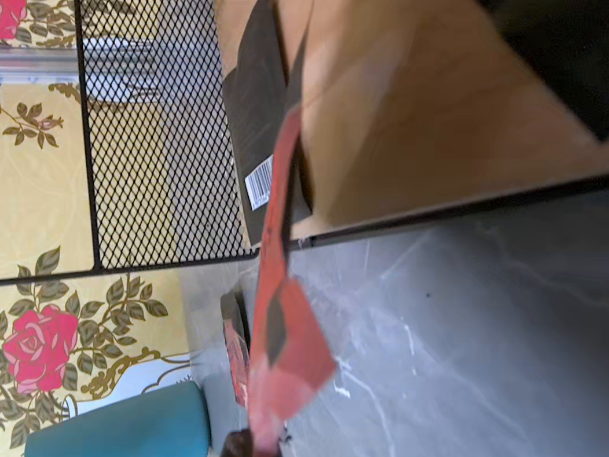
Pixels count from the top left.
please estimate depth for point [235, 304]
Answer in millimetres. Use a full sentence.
The depth at point [235, 304] is 298 millimeters.
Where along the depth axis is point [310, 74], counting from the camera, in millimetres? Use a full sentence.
Point [310, 74] has a depth from the camera of 134 millimeters.
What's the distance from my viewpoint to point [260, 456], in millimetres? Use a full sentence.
The depth of point [260, 456] is 82 millimeters.
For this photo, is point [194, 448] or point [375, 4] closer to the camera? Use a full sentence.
Depth-wise, of point [194, 448] and point [375, 4], the nearer is point [375, 4].
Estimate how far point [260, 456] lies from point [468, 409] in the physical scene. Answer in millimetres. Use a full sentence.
distance from point [468, 409] to point [260, 456] is roughly 59 millimeters
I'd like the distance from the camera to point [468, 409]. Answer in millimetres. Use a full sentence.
The distance from the camera to point [468, 409] is 111 millimeters.
